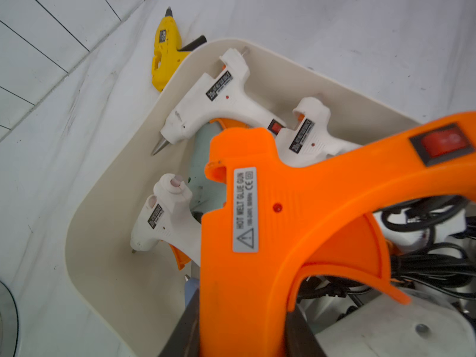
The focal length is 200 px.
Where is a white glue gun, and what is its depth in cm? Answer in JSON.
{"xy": [165, 222], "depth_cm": 16.4}
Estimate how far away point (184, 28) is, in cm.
29.3
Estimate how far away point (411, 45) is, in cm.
23.6
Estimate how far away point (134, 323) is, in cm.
16.6
